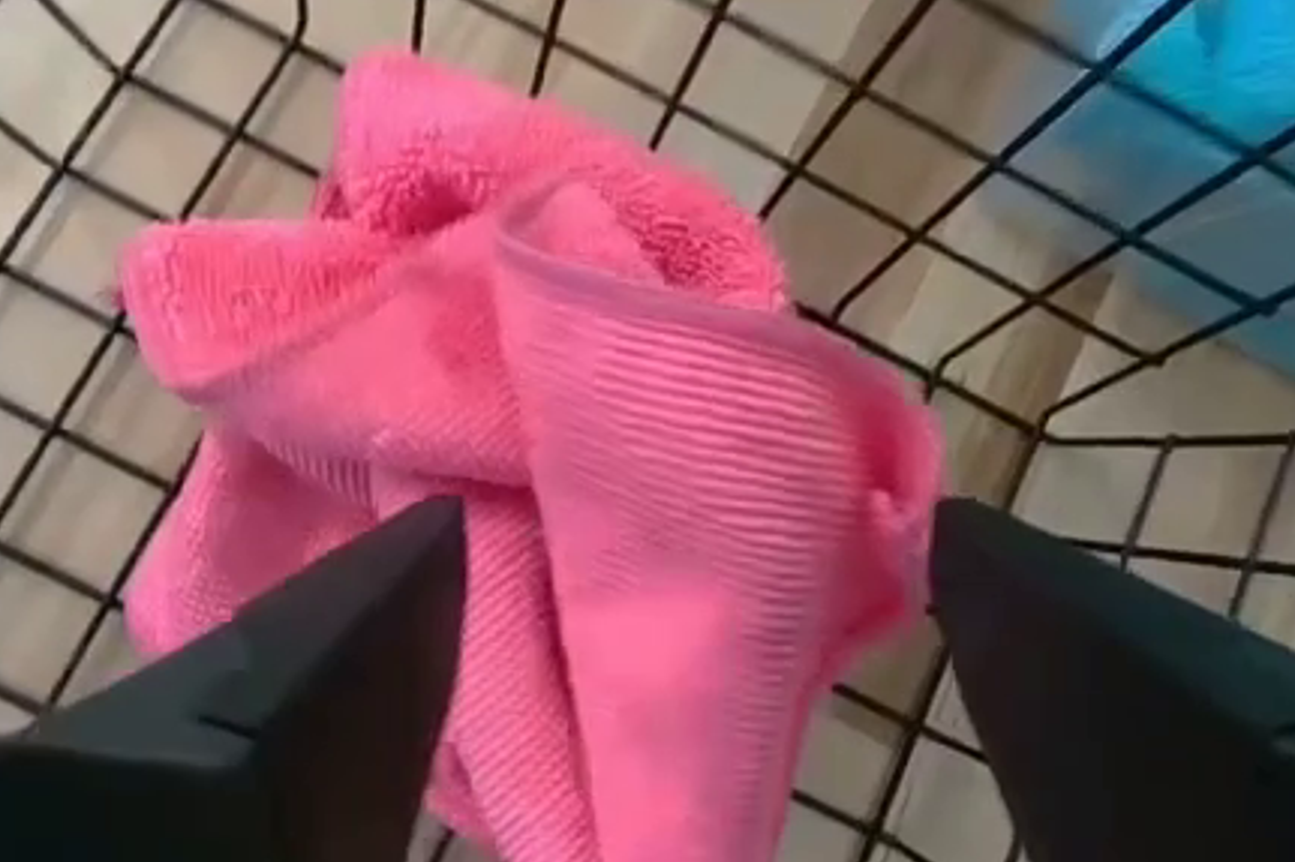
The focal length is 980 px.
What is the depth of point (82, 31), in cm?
22.7
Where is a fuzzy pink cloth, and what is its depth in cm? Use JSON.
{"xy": [512, 340], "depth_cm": 15.4}
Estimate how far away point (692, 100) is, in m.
0.245
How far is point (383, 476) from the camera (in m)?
0.167
